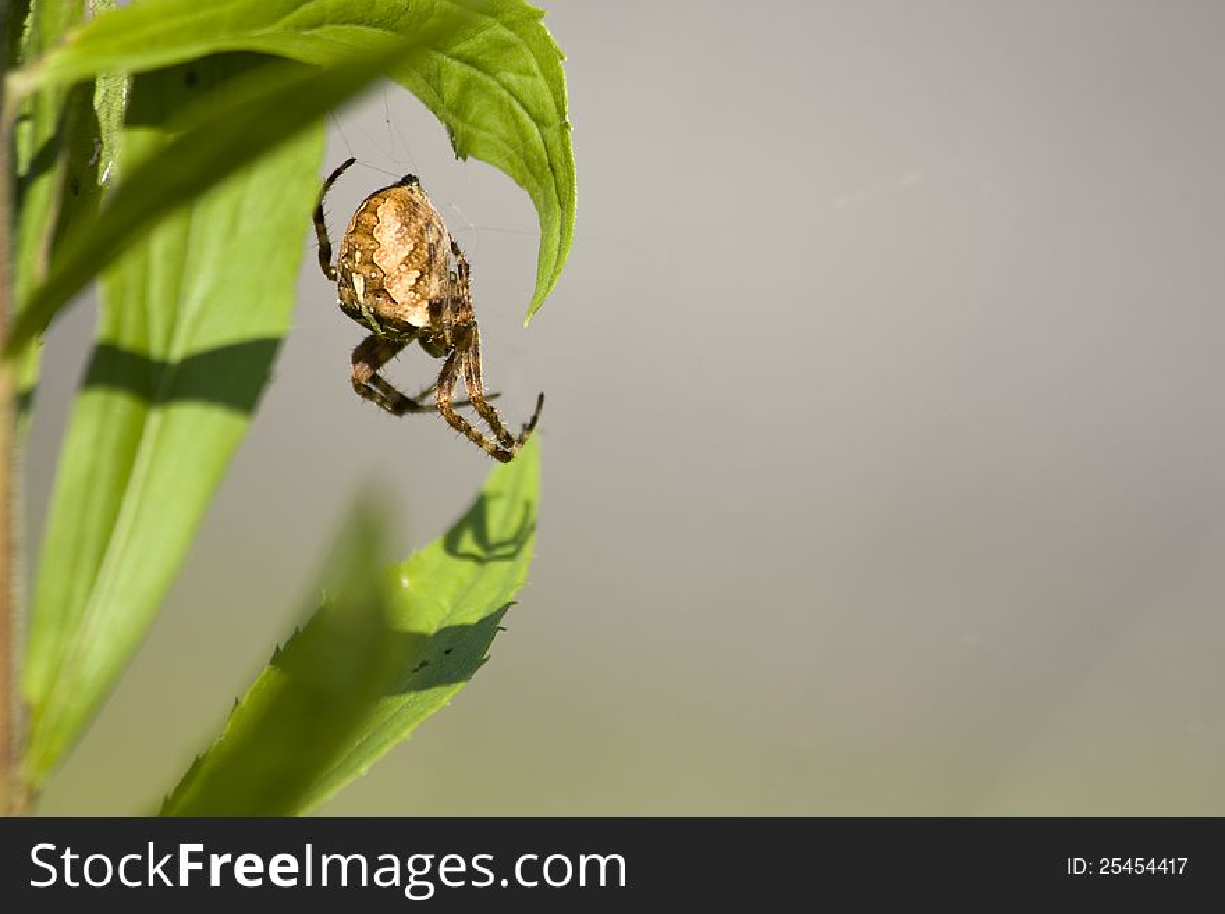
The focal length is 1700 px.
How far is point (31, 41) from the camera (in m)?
0.101
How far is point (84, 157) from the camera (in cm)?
10.6
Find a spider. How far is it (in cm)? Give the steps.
Position in the image: (412, 306)
Opposite edges: (343, 164), (504, 462)
Size in the image = √((504 − 343)² + (462 − 164)²) = 339 px
Actual size ≈ 2.9 cm
Depth = focal length × actual size ÷ size in the image = 1700 × 2.9 ÷ 339 = 14.5 cm
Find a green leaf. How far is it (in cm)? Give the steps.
Position in the image: (157, 404)
Opposite edges: (35, 782), (263, 64)
Size in the image = √((263 − 35)² + (782 − 64)²) = 753 px
Actual size ≈ 4.9 cm
Depth = focal length × actual size ÷ size in the image = 1700 × 4.9 ÷ 753 = 11.1 cm
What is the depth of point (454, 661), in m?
0.110
